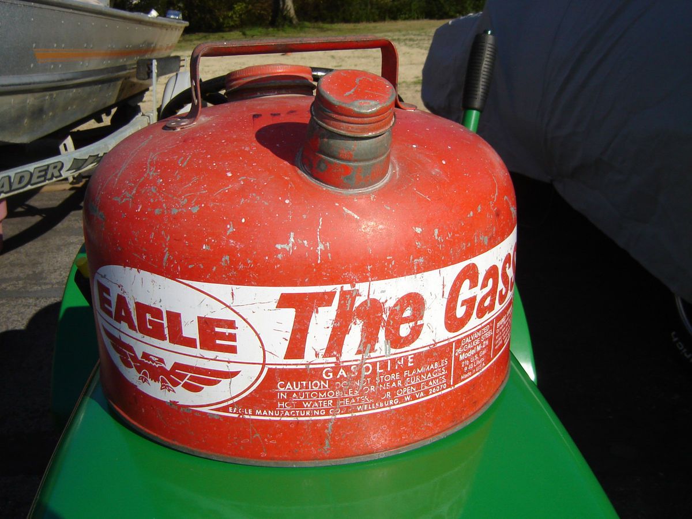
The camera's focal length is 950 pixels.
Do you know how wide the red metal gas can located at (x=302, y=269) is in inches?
12.4 inches wide.
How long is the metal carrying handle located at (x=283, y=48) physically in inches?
I'd put the metal carrying handle located at (x=283, y=48) at 6.6 inches.
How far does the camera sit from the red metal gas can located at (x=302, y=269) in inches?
27.0 inches from the camera.
